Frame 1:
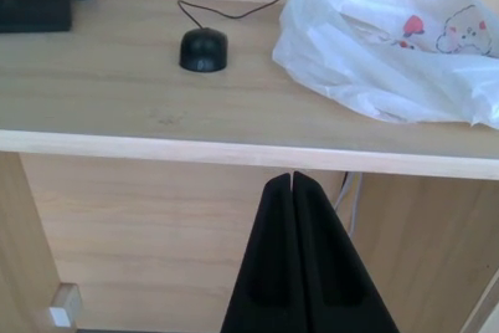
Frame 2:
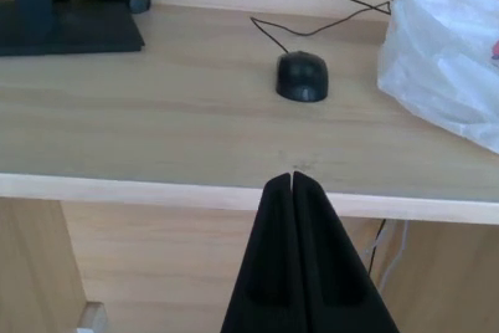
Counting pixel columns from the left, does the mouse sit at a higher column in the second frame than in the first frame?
Yes.

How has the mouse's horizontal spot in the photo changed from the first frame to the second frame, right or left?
Right.

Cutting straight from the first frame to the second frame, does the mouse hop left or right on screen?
Right.

